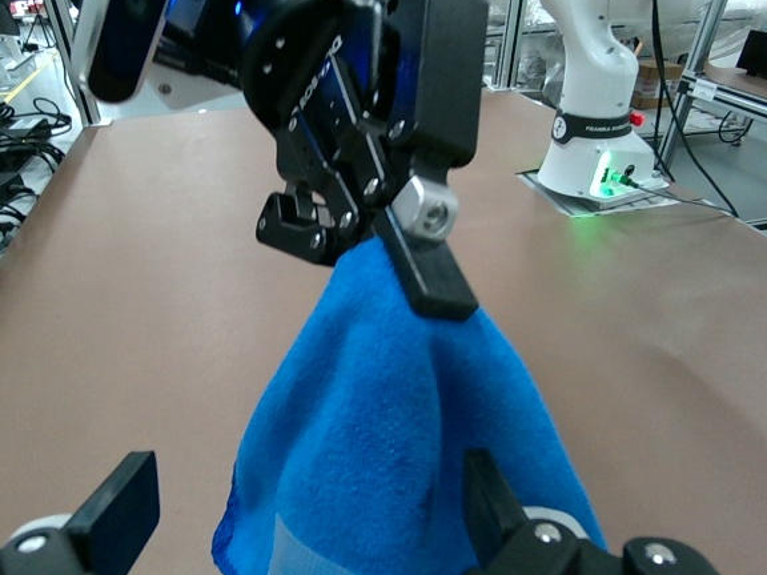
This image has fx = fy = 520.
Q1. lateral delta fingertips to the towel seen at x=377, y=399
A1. right by 2.0 centimeters

